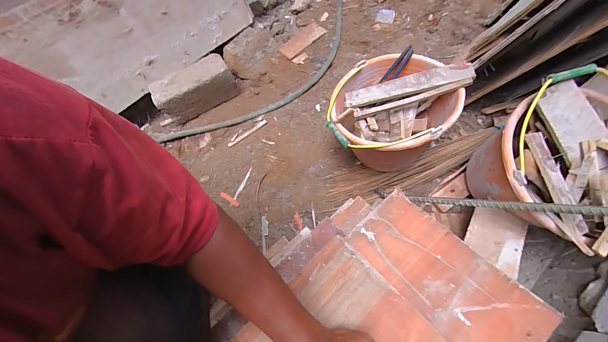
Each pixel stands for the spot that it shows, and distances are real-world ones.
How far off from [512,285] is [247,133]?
81.5 cm

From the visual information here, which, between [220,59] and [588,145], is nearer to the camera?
[588,145]

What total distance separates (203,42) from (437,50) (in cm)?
89.5

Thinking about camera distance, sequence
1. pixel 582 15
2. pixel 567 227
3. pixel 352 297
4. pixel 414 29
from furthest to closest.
pixel 414 29 > pixel 582 15 > pixel 567 227 > pixel 352 297

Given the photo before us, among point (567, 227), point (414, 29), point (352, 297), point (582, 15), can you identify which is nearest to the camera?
point (352, 297)

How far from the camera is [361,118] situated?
0.680 meters

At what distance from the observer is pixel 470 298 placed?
1.319 feet

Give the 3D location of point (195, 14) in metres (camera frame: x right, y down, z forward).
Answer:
(-0.390, -0.565, 0.922)

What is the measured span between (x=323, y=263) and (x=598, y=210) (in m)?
0.445

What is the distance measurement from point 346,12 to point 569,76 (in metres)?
0.931

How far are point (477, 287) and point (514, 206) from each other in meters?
0.185

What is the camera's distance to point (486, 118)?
84.8 centimetres

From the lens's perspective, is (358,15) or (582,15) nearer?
(582,15)

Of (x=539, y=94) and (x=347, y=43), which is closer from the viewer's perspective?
(x=539, y=94)

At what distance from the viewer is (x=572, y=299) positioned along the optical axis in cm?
50.5

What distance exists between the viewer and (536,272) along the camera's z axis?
0.612 m

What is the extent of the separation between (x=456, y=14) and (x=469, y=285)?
107.5cm

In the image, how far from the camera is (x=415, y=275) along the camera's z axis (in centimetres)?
42.5

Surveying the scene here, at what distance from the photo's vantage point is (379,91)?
669 millimetres

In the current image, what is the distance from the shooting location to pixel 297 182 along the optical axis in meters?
0.804

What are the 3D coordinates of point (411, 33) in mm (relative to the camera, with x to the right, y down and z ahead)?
(427, -546, 1017)

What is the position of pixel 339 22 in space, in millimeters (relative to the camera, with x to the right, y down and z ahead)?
(152, -638, 1102)

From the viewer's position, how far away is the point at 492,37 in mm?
649
